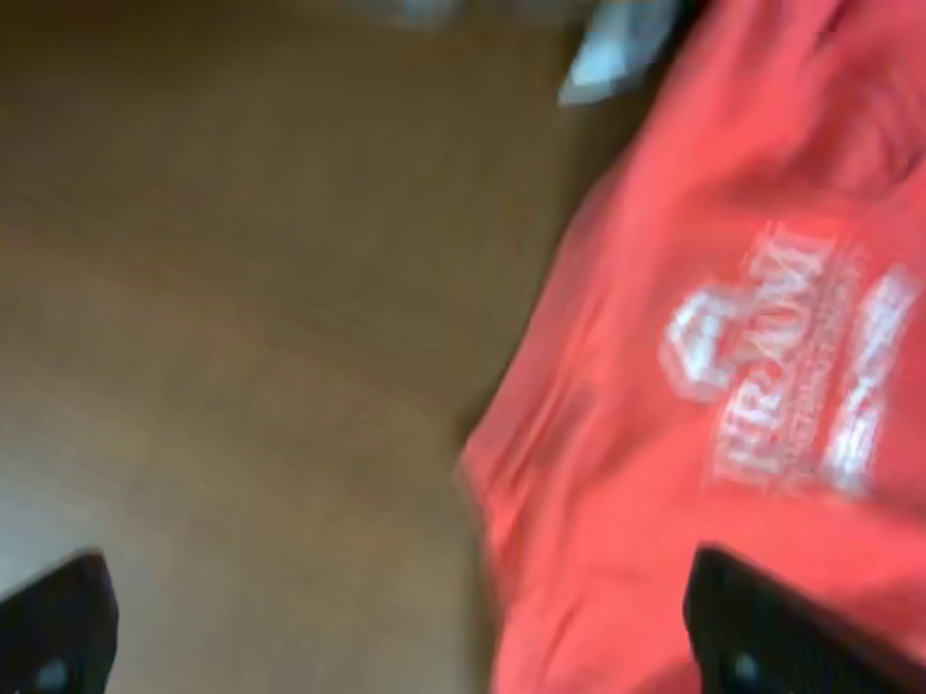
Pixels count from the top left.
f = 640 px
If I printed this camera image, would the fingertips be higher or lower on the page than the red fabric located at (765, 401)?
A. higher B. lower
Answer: B
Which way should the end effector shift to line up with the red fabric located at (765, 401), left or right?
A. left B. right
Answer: B
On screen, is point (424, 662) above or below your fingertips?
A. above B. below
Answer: B
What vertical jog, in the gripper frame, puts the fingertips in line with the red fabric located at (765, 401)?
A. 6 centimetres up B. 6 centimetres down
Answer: B
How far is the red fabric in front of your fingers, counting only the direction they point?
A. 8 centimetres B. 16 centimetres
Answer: B
